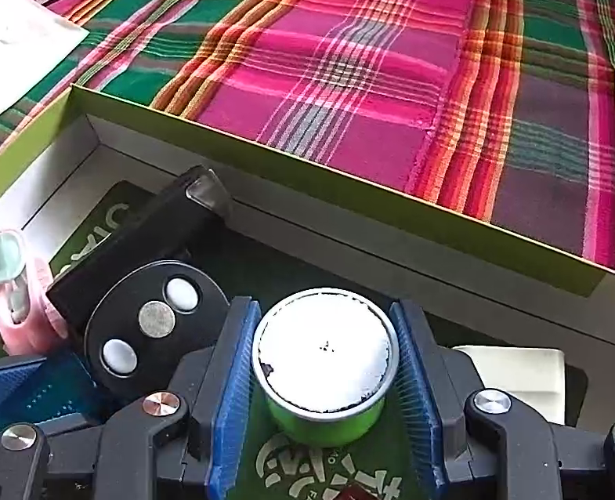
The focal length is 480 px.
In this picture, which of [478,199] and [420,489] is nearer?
[420,489]

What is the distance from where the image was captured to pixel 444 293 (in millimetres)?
146

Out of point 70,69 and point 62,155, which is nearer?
point 62,155

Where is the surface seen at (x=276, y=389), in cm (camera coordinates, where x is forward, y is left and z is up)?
(10.6, 0.7, -3.2)

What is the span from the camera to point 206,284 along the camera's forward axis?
0.141 metres

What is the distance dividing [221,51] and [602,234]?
0.197 m

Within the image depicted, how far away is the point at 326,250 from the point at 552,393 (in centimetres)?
8.4

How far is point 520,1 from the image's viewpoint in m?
0.244

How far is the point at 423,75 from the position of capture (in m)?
0.209

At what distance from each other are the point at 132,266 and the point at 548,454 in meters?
0.119

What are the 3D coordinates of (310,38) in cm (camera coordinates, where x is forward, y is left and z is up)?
(22.7, -0.1, 10.7)

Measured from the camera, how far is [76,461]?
7.2 centimetres

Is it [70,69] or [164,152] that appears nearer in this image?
[164,152]

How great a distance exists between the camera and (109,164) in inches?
7.67

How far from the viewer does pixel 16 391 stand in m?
0.126

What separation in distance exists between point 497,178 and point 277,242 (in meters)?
0.087

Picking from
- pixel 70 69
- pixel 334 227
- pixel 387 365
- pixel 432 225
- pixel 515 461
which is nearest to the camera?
pixel 515 461

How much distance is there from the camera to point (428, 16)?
0.238m

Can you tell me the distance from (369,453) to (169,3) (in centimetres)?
28.0

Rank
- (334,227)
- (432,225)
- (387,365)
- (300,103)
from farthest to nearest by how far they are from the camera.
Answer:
(300,103)
(334,227)
(432,225)
(387,365)

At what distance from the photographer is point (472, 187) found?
17.3cm

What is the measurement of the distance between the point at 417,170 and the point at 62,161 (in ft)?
0.488

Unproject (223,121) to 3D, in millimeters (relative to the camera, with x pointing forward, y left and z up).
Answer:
(203, 37, 56)
